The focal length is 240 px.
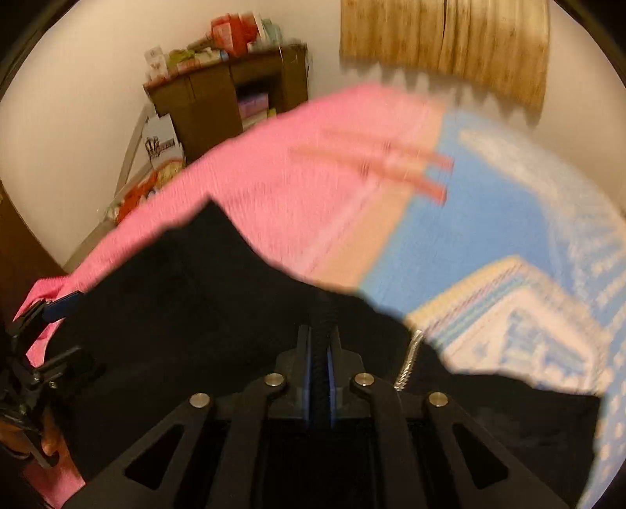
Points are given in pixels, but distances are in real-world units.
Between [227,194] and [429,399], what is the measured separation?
1.071ft

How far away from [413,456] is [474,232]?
11.27 inches

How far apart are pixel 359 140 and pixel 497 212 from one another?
10.69 inches

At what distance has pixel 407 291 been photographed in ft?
0.688

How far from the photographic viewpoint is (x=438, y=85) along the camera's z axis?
1.069 meters

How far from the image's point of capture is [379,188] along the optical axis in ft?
0.989

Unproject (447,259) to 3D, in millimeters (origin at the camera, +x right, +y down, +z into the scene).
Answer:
(139, -11, 229)

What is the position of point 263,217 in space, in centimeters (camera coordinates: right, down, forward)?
(-6.0, -6.1, 27.4)

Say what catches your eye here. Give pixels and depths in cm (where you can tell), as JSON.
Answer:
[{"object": "blue patterned sheet", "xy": [500, 204], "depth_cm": 28.4}, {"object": "silver zipper", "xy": [407, 364]}]

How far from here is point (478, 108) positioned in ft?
3.362

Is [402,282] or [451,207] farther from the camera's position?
[451,207]

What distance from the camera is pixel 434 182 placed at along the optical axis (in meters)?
0.314

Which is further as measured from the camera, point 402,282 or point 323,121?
point 323,121

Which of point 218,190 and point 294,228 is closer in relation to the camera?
point 294,228

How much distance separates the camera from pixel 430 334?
0.184 m

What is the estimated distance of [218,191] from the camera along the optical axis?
0.317 meters

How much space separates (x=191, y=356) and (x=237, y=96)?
166.5 centimetres

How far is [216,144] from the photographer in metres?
1.180
